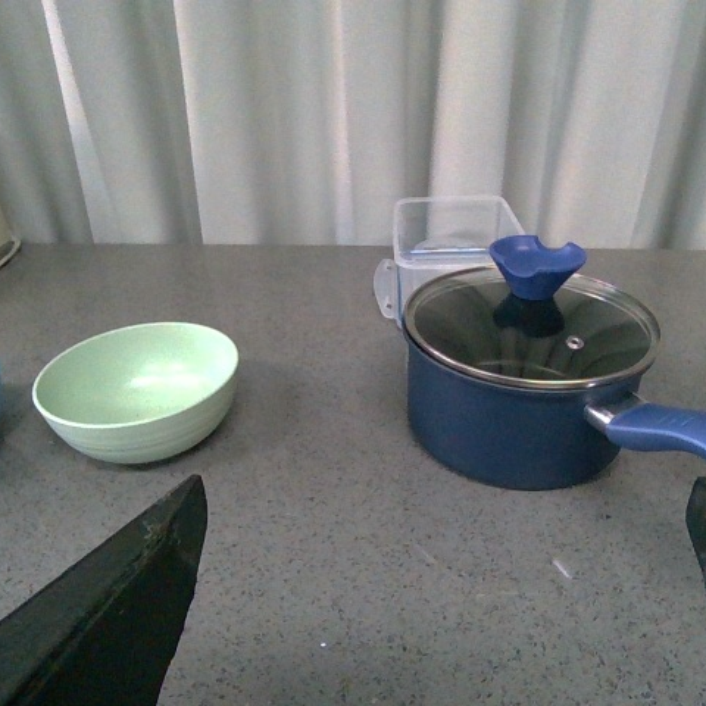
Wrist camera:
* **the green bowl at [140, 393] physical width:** 13.0 centimeters
